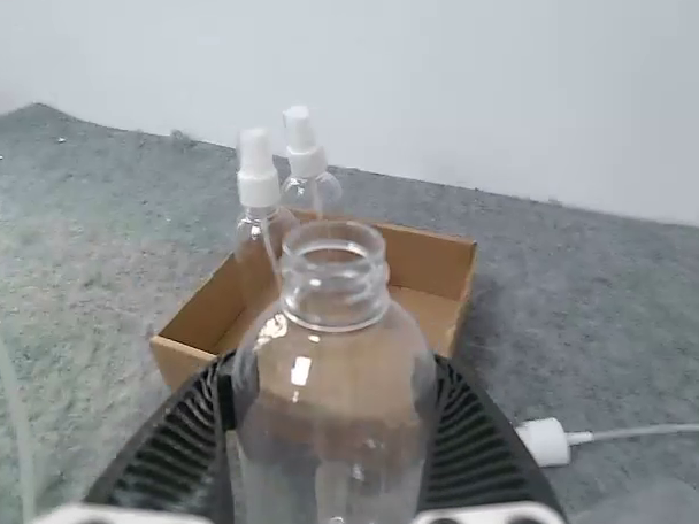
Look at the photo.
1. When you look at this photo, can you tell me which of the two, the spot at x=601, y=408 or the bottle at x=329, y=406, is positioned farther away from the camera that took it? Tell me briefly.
The spot at x=601, y=408, I'd say.
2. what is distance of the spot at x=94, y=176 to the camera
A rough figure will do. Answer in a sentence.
I'd estimate 0.56 m.
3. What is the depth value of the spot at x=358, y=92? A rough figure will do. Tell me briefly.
0.52 m or so.
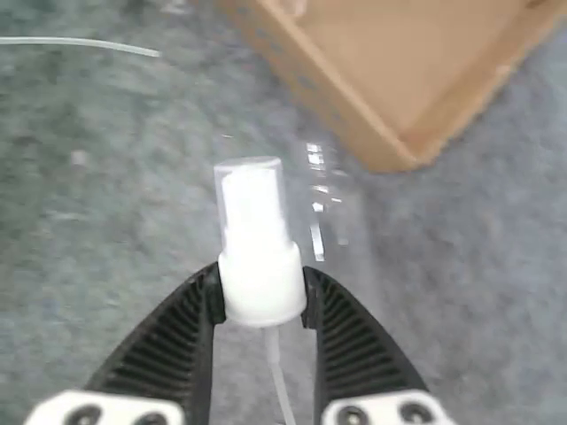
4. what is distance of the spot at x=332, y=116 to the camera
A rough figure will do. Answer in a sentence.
I'd estimate 0.21 m.
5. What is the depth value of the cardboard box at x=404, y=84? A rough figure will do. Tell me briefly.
0.24 m or so.
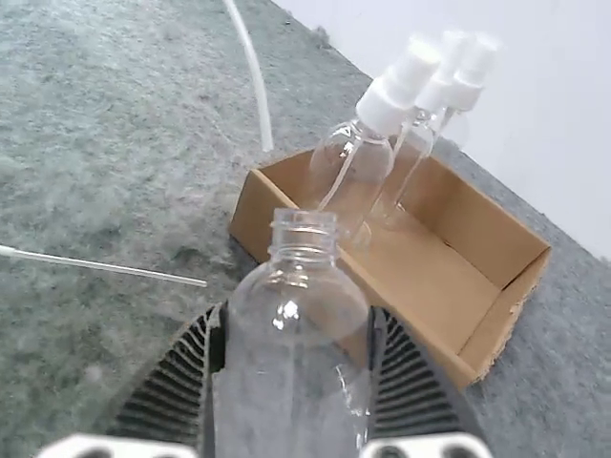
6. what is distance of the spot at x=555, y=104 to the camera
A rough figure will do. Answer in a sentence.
I'd estimate 0.40 m.
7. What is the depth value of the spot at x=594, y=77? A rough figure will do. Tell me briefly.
0.37 m or so.
